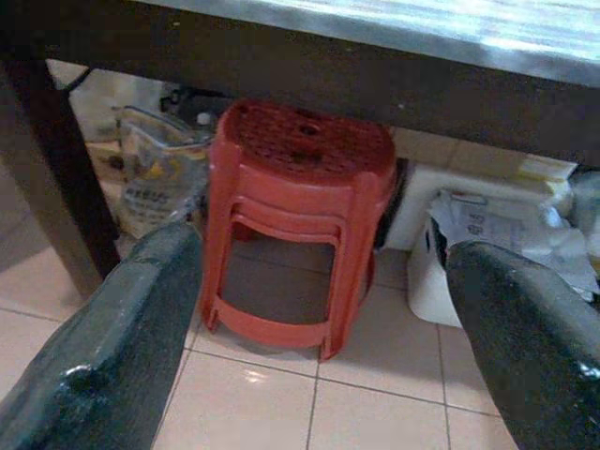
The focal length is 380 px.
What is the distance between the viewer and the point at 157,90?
0.906m

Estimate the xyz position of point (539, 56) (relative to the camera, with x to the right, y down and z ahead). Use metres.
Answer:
(0.168, -0.118, 0.270)

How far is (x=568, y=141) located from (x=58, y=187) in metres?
0.584

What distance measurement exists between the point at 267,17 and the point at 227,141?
31.7 cm

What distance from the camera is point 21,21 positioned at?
354mm

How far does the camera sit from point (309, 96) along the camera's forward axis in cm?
35.1

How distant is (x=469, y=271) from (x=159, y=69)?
0.361 m

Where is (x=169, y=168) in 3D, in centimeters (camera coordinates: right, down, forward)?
(-28.3, -11.6, 81.3)

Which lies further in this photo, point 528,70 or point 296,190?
point 296,190

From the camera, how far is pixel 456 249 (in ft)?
0.327

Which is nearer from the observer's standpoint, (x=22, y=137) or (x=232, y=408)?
(x=22, y=137)

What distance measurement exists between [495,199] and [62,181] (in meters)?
0.860

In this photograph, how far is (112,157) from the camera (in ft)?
3.307

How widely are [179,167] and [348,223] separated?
426mm

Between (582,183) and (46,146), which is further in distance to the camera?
(582,183)

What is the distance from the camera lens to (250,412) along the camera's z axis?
0.775 meters

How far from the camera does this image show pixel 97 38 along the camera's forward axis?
0.352 meters

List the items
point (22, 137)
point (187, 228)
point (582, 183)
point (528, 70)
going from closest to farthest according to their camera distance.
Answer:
point (187, 228) → point (528, 70) → point (22, 137) → point (582, 183)

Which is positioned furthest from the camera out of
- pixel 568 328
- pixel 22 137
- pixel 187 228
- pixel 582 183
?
pixel 582 183

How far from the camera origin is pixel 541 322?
67 mm

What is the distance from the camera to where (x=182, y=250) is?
84 mm

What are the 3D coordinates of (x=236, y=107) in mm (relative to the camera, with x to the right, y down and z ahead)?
(-114, -199, 659)

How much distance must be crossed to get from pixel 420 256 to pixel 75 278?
0.748 meters
